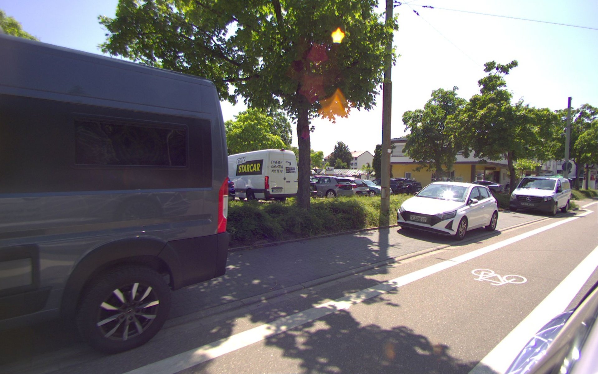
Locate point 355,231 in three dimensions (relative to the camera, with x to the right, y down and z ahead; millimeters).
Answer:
(1610, 1233, 8280)

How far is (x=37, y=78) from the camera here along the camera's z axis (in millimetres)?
2255

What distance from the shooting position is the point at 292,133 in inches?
1921

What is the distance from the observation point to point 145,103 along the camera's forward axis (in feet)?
9.01

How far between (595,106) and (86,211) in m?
53.2

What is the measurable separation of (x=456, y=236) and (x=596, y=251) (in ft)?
9.17

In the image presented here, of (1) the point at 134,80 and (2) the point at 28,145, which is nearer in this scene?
(2) the point at 28,145

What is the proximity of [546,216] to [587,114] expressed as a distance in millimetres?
36783

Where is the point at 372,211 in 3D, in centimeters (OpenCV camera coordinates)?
(240, 84, 952)

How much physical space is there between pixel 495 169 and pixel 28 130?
166ft

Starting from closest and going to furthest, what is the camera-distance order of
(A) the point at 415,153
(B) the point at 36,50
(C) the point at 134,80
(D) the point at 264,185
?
1. (B) the point at 36,50
2. (C) the point at 134,80
3. (D) the point at 264,185
4. (A) the point at 415,153

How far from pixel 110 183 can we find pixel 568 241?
10499 millimetres

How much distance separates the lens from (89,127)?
2636mm

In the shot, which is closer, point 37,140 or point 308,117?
point 37,140

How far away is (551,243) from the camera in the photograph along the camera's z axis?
793 centimetres

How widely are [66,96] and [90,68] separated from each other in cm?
31

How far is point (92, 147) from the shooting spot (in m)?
2.45

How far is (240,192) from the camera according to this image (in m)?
16.1

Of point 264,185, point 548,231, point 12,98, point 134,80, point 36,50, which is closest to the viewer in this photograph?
point 12,98

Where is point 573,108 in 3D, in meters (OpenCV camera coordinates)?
(35.85, -9.27, 39.77)

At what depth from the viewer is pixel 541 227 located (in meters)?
10.7

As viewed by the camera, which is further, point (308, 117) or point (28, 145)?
point (308, 117)

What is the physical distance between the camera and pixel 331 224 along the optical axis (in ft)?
26.8
